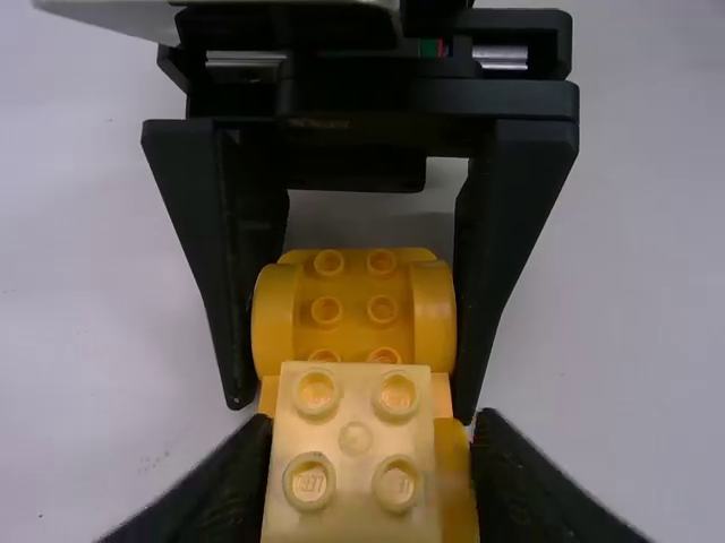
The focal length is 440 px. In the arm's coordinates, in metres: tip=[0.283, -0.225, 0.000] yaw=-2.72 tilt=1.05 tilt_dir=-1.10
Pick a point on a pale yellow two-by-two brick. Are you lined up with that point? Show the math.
Pale yellow two-by-two brick: pixel (357, 439)
Spot straight below the gripper: (374, 436)
Offset right in the picture ≈ -0.002 m
Offset up in the picture ≈ -0.002 m
Picture right, in the arm's axes = (cos(yaw), sin(yaw)) = (cos(-2.72), sin(-2.72)) = (-0.912, -0.409)
Picture up, in the arm's axes = (-sin(yaw), cos(yaw)) = (0.409, -0.912)
Move = offset right × picture right + offset up × picture up = -0.002 × (-0.912, -0.409) + (-0.002) × (0.409, -0.912) = (0.001, 0.003) m
New position = tip + move = (0.283, -0.225) + (0.001, 0.003) = (0.284, -0.222) m
Length of the move = √(0.001² + 0.003²) = 0.003 m
Lined up (within 0.02 m)? 0.003 < 0.02, so yes
